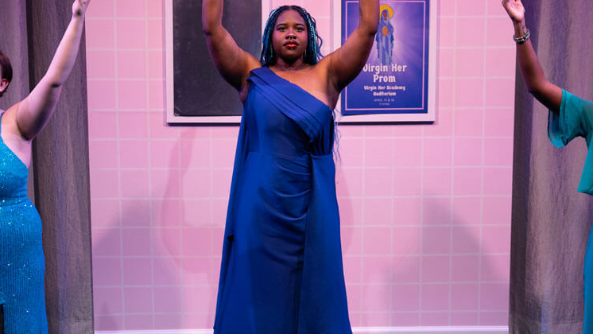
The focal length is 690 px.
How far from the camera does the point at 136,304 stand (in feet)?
12.4

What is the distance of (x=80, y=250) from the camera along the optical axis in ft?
13.4

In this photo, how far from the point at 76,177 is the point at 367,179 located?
1715 millimetres

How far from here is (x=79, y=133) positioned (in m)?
4.03

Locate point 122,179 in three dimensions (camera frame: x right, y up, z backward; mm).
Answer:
(-922, -63, -3651)

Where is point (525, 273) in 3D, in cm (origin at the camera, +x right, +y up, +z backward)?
(138, -65, -417)

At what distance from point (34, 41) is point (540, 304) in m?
3.34

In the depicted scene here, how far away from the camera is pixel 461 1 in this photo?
140 inches

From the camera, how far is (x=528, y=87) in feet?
8.46

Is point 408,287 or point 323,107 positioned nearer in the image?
point 323,107

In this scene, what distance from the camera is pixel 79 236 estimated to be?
4.10m

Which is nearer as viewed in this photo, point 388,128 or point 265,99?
point 265,99

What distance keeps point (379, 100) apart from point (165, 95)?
1.12 m

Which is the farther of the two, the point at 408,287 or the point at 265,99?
the point at 408,287

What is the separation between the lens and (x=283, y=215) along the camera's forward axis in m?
2.50

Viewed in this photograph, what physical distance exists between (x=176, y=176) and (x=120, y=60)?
2.22 ft

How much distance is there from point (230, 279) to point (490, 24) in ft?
6.51

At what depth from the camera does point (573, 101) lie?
2567 mm

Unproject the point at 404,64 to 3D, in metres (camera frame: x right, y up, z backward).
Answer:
(0.57, 0.54, -3.59)

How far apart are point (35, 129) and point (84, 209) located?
166cm

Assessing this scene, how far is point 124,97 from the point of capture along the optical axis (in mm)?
3598
